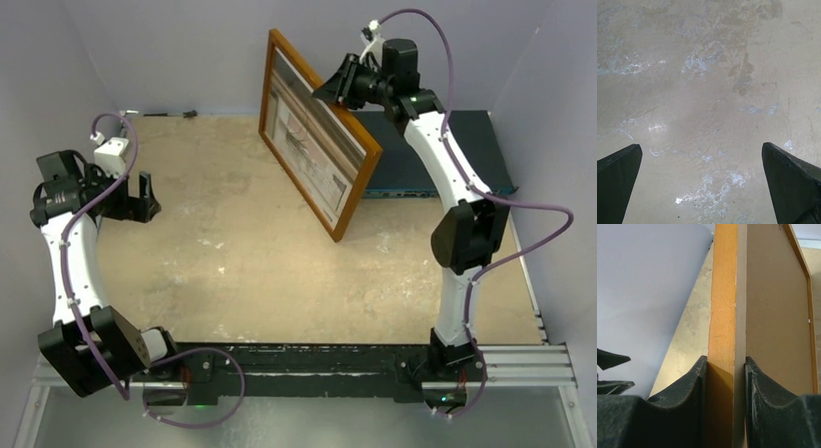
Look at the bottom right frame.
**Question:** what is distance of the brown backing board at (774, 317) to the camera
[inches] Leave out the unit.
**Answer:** 8.2

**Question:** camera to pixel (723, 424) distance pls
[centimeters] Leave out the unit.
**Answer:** 10.7

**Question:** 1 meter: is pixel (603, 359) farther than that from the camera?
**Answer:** no

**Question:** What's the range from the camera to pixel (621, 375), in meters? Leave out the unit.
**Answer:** 0.791

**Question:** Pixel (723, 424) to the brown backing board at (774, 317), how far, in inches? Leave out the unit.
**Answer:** 5.3

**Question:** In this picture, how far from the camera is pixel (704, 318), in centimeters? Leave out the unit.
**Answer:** 67.3

